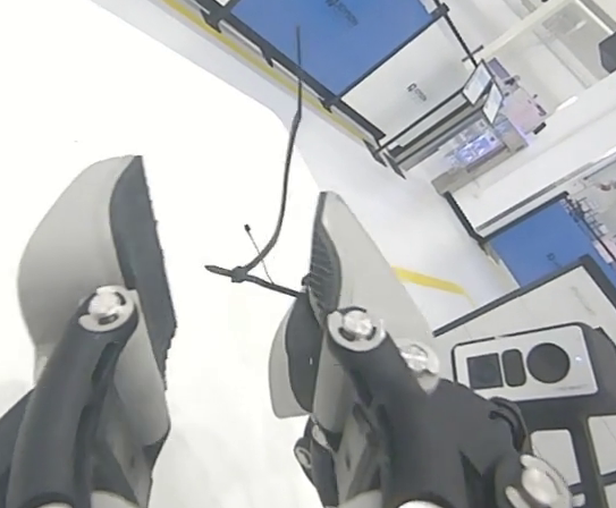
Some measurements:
For the point at (415, 153) versus the point at (119, 146), the deeper object is the point at (415, 153).
Comparing how far the point at (513, 56) and the point at (410, 87) are from the camera, the farther is the point at (513, 56).
In the depth comparison of the point at (418, 47) and the point at (82, 23), the closer one is the point at (82, 23).
The z-distance from the camera to the point at (379, 91) is 3.27 m.
From the point at (415, 153) to the point at (513, 56) it is 1.88 m.
